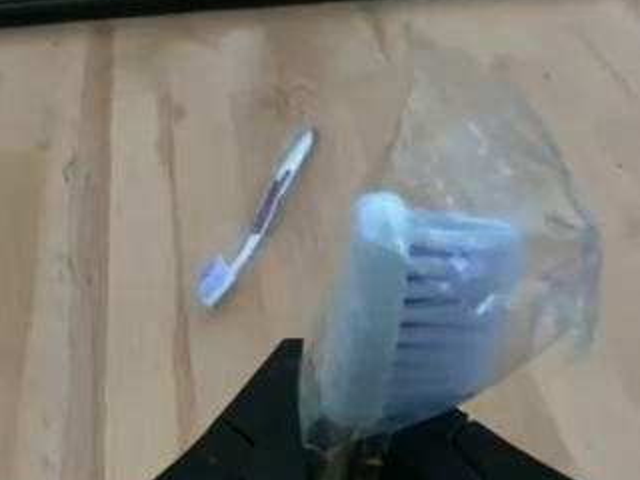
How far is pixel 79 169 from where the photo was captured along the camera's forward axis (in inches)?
17.95

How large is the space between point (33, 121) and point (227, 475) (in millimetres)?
494

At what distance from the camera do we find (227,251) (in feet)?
1.357

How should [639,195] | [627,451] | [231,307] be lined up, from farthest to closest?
[639,195] > [231,307] > [627,451]

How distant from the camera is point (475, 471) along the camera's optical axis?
6.4 centimetres

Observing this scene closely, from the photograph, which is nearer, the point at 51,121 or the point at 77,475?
the point at 77,475

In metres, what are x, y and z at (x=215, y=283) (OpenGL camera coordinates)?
(-0.065, -0.026, -0.392)

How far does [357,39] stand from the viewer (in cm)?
58.6

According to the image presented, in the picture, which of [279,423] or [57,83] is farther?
[57,83]

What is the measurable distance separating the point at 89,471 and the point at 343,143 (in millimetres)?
292

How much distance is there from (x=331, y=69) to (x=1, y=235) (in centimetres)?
29.8

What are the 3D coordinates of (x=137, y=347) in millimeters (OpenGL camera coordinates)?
(-105, -61, -361)

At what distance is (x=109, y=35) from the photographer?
0.572m

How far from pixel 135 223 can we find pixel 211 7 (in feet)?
0.910

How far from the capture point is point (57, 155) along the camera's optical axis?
464mm

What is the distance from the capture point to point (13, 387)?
33.8 cm

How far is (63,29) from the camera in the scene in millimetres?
576

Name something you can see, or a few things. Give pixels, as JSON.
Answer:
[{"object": "wrapped toothbrush", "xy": [385, 321]}]
